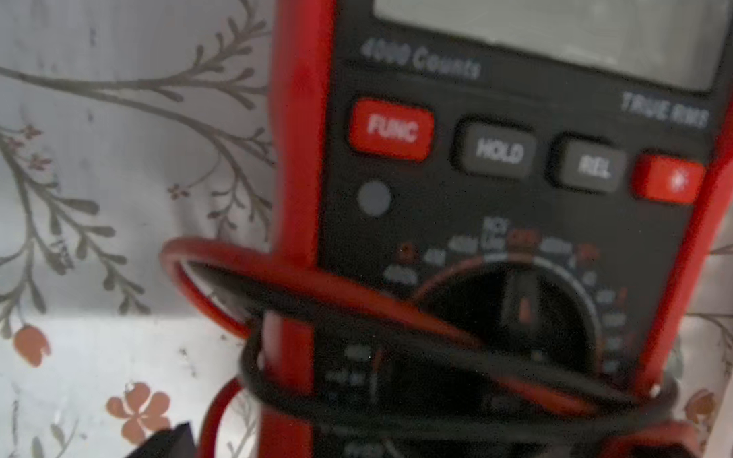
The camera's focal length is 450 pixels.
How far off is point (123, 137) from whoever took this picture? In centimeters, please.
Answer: 11.0 cm
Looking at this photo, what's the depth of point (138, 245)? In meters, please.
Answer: 0.118 m
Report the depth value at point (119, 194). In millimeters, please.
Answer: 114 mm
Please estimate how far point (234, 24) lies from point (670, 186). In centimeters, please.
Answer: 9.5 cm
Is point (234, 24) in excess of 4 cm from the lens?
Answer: yes
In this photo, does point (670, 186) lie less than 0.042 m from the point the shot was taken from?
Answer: no
